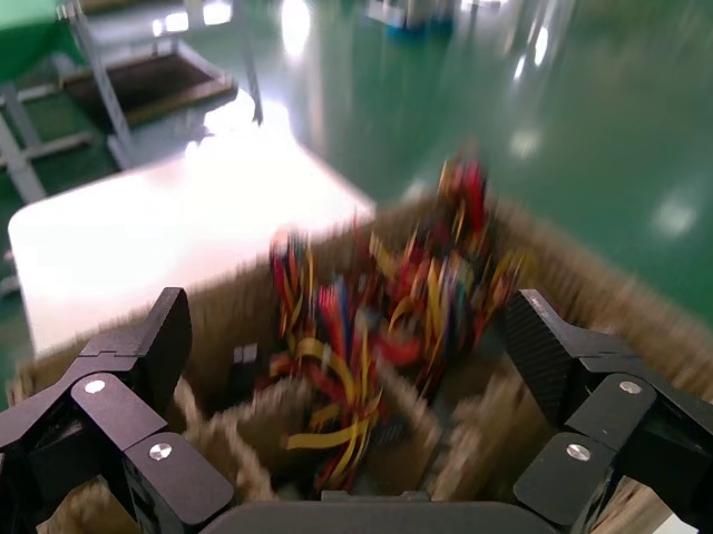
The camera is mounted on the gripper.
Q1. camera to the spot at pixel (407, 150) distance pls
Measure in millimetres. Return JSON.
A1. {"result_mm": 2062}

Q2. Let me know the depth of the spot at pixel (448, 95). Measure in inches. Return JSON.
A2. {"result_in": 94.0}

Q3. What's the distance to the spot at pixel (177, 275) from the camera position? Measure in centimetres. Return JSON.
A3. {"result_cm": 74.9}

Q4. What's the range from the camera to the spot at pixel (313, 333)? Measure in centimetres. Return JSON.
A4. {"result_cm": 33.6}

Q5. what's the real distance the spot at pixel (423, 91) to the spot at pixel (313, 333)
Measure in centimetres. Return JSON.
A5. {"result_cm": 230.5}

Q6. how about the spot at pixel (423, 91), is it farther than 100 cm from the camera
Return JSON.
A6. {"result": true}

